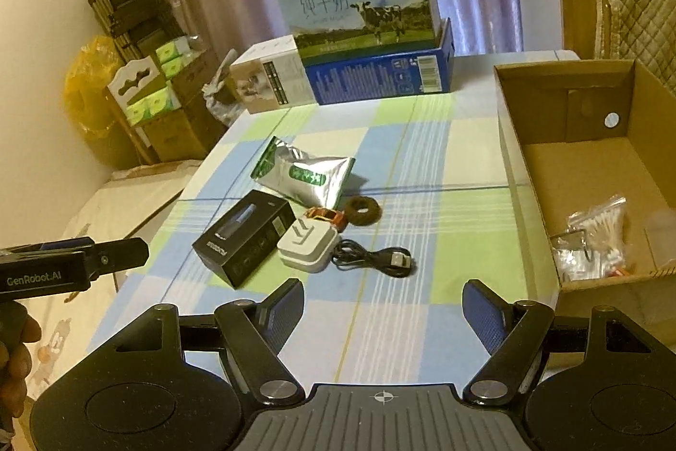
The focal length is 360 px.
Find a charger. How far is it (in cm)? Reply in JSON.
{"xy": [305, 248], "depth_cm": 40.6}
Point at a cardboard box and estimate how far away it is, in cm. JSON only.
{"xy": [366, 3], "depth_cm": 56.5}
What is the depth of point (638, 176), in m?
0.391
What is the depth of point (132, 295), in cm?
43.9
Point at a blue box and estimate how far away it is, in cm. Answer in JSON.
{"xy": [401, 74], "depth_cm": 64.8}
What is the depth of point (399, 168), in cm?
52.1
